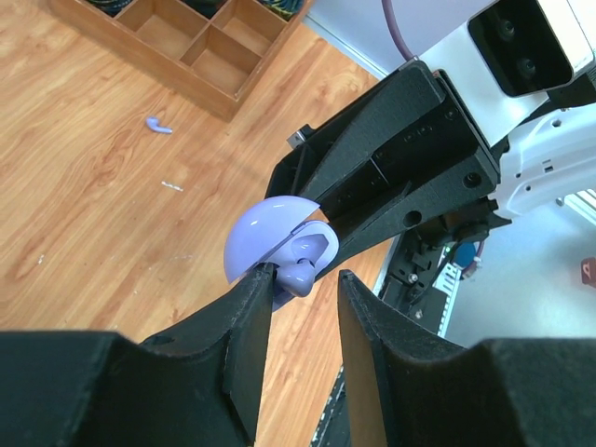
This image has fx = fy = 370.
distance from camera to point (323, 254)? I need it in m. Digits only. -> 0.156
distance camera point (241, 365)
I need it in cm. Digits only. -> 8.3
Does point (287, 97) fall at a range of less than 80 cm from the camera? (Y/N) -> Y
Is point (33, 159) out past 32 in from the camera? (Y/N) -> N
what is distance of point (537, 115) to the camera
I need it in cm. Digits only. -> 25.6
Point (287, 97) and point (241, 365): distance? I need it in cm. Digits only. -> 52.5
